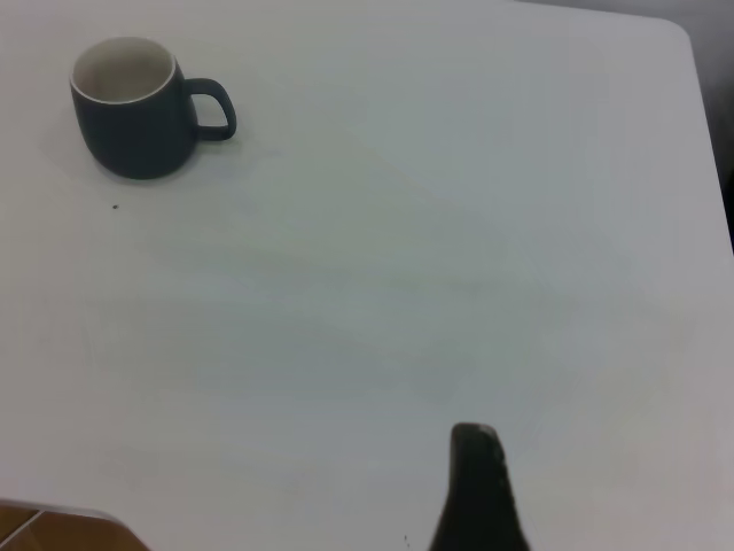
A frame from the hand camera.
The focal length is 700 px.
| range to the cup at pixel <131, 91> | 56.2 cm |
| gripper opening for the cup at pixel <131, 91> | 9.9 cm |
